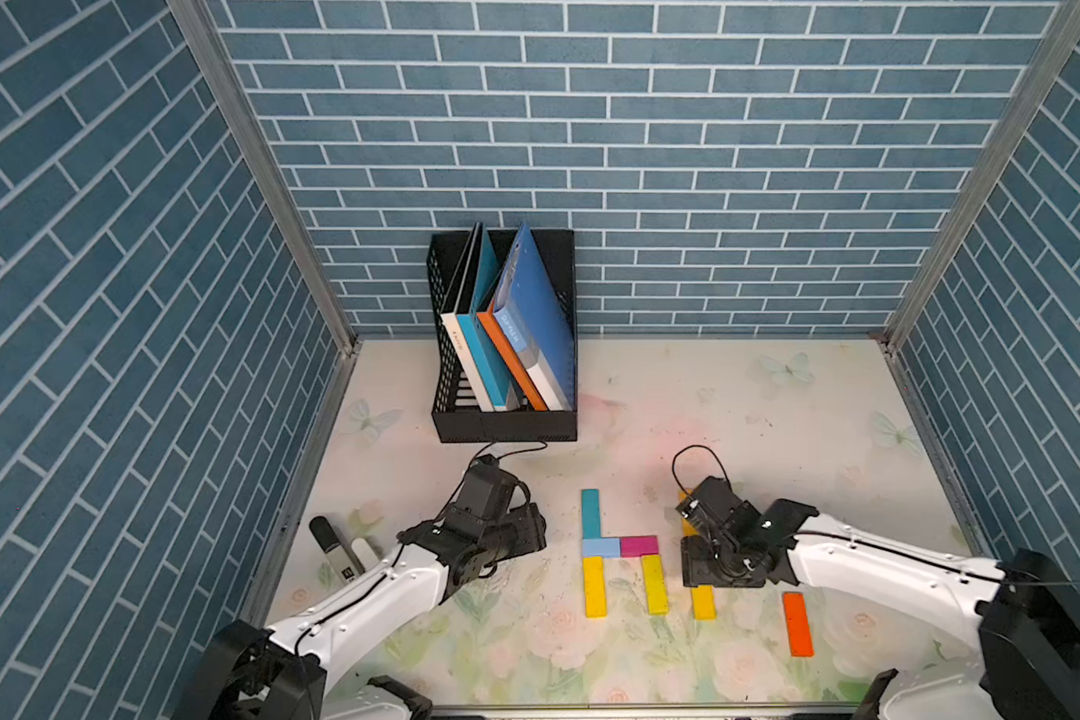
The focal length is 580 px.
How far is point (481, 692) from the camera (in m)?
0.802
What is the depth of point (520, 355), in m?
0.910
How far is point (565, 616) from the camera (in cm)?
86.6
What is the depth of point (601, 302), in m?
1.213
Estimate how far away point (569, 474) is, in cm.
102.7
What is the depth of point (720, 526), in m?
0.681
